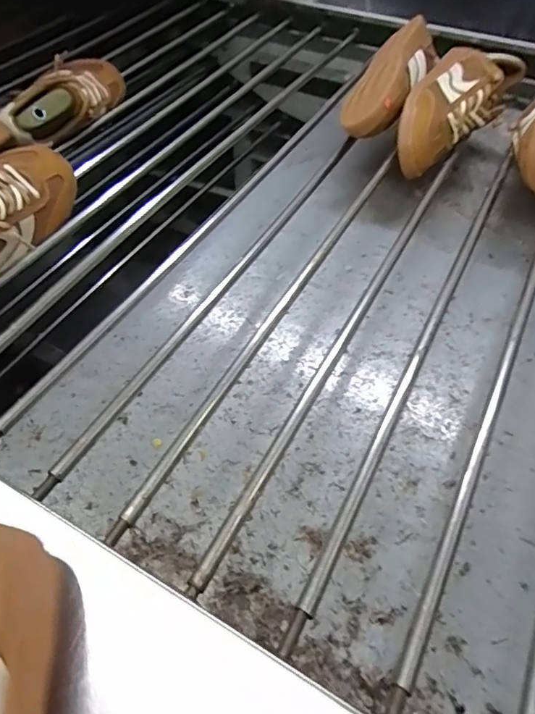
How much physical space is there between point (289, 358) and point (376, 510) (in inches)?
6.57

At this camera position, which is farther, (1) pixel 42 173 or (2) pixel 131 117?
(2) pixel 131 117

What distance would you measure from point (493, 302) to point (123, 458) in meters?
0.412

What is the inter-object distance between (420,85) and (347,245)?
8.86 inches

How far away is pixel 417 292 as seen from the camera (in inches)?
21.95

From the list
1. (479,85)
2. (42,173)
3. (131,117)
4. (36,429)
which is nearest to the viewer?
(36,429)

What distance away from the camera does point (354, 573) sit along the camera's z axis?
370 millimetres

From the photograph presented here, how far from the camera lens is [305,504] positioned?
40.1cm

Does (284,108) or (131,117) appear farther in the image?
(284,108)

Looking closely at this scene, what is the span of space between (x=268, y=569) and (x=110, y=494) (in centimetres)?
14.0

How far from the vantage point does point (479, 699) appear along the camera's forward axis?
1.050ft

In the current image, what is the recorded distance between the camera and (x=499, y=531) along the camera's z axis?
1.278 ft

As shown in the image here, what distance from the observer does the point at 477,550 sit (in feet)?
1.247

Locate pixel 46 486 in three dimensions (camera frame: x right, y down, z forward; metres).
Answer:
(-0.156, 0.092, 0.350)

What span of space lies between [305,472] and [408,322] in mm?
206

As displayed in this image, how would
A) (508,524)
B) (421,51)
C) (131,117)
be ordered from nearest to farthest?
(508,524)
(421,51)
(131,117)

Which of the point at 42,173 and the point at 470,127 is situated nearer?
the point at 42,173

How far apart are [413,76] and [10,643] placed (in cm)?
68.5

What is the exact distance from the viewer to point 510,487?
41.1 centimetres

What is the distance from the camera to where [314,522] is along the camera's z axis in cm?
39.0

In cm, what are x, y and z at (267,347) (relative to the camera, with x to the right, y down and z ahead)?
(0.0, -0.9, 49.7)

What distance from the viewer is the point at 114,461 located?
421 millimetres

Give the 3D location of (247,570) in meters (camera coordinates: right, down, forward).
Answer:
(-0.015, 0.158, 0.369)
